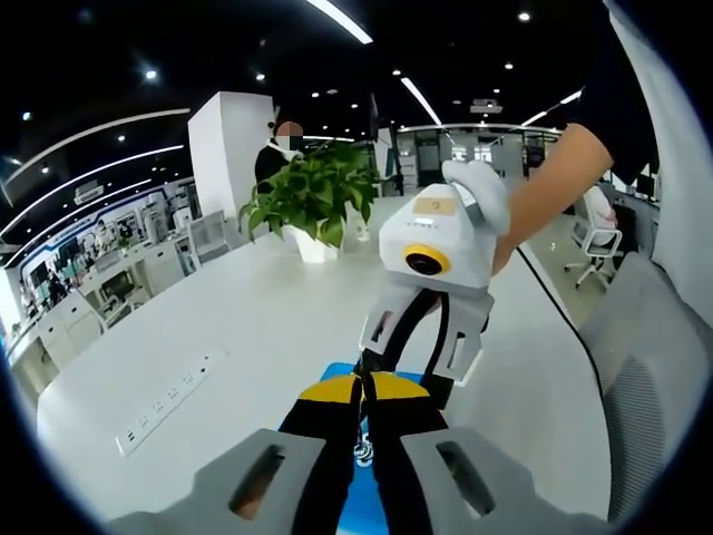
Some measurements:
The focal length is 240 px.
**Could you check which is nearer to the camera, the spot at [215, 136] or the spot at [323, 394]?
A) the spot at [323, 394] B) the spot at [215, 136]**
A)

**How far away does the spot at [279, 350] sit from the point where this was shot?
A) 6.9 in B) 9.8 in C) 13.8 in**
C)

**Please estimate how far the spot at [284, 445] lies from the spot at [323, 394].
A) 2.2 in B) 1.5 in**
B)

**Out of the spot at [174, 312] and the spot at [470, 366], which one is the farther away?
A) the spot at [470, 366] B) the spot at [174, 312]**
B)

**Would you say the spot at [284, 445] lies more than 4.8 in from where the camera is?
A) Yes B) No**
B)

**What's the distance from my viewpoint to the spot at [199, 100]?
A) 123.9 in B) 58.3 in C) 85.0 in**
C)

**Based on this photo, what's the distance between the spot at [174, 312] and the spot at [199, 100]?
A) 204.1 in B) 141.1 in**
B)

